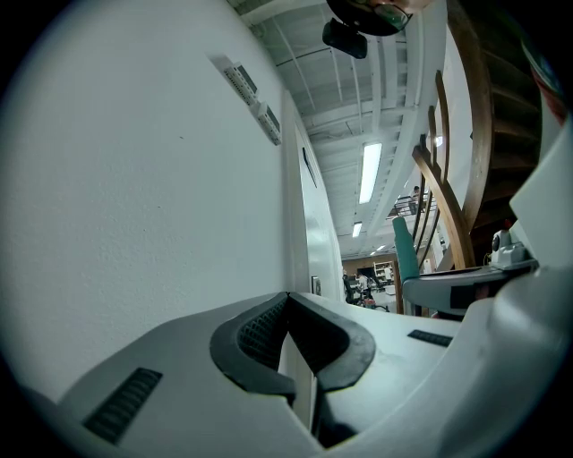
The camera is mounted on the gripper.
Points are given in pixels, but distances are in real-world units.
Distance between pixel (281, 202) and pixel (362, 134) please -> My estimate is 141.6 centimetres.
Distance between pixel (375, 202) and pixel (296, 179) please -> My estimate is 341.2 centimetres.
Distance between pixel (305, 246) and pixel (183, 278) please -> My estimate is 23.1 centimetres.
Is it pixel (296, 179) or pixel (178, 195) that's closer to the camera? -> Pixel (178, 195) is closest.
